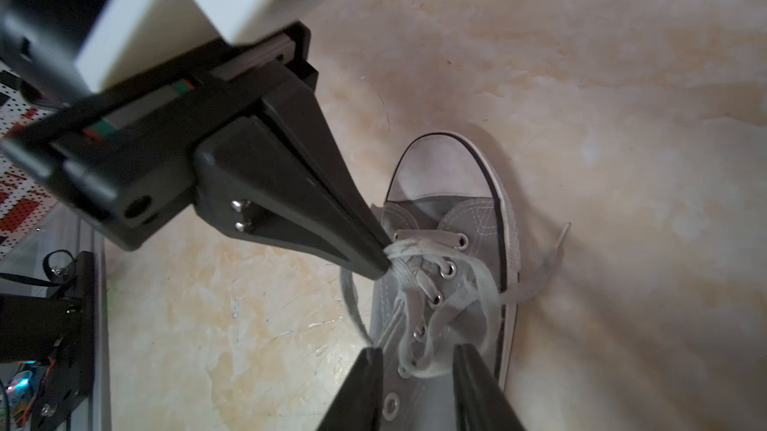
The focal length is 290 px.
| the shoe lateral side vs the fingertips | Right. |
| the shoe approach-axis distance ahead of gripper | 9 centimetres. |
